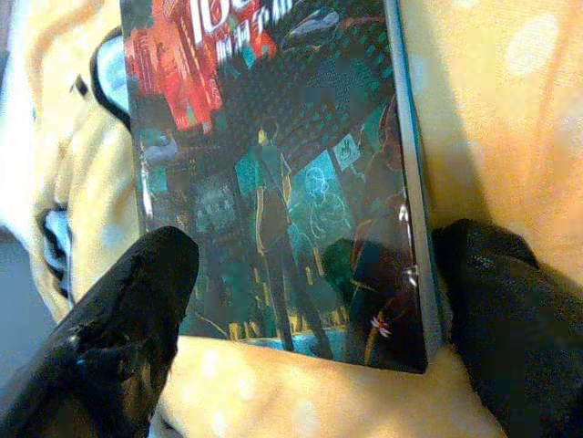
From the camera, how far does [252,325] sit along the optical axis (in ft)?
0.45

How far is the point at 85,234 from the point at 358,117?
185 millimetres

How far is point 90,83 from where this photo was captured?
228 mm

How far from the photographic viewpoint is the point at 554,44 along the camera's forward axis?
0.266 feet

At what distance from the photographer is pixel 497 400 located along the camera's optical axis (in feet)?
0.24

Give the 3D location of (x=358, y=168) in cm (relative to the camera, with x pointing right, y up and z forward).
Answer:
(1.8, 1.3, 9.6)

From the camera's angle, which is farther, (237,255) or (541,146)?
(237,255)

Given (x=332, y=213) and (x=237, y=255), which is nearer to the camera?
(x=332, y=213)

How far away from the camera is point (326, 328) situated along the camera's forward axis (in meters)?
0.11

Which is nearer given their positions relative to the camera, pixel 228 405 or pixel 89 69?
pixel 228 405

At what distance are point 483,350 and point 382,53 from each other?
74 mm

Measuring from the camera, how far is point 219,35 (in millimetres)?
149

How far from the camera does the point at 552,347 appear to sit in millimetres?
61

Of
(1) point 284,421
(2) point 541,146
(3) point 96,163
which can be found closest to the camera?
(2) point 541,146

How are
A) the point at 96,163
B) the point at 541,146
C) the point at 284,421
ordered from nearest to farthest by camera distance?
the point at 541,146
the point at 284,421
the point at 96,163

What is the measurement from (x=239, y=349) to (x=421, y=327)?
8.1 centimetres

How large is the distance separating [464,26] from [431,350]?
0.08 meters

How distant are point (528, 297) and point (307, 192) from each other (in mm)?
62

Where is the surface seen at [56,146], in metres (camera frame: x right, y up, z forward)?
(-0.150, 0.046, 0.236)

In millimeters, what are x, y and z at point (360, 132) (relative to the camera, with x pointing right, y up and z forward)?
(18, 22, 96)

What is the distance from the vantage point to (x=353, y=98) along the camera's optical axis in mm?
98

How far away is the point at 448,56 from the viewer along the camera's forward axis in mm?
98
